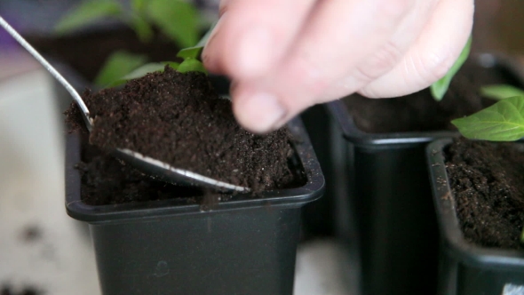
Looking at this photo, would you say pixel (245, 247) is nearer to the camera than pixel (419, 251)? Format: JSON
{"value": true}
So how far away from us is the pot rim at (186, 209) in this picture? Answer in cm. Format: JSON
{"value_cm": 23.2}
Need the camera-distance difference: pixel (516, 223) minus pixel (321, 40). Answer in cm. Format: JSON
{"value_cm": 4.4}
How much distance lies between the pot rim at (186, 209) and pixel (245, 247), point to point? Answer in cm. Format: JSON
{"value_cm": 2.8}
